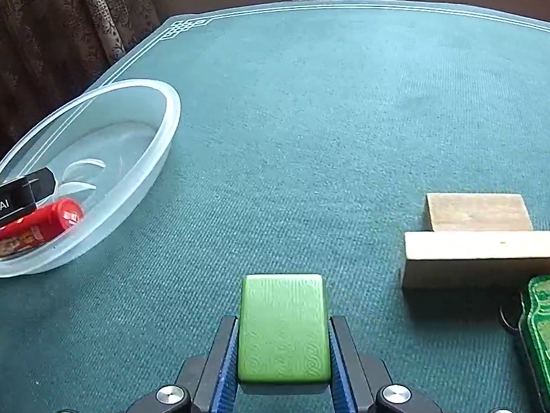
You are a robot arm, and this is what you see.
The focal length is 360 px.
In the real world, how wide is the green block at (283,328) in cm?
2.8
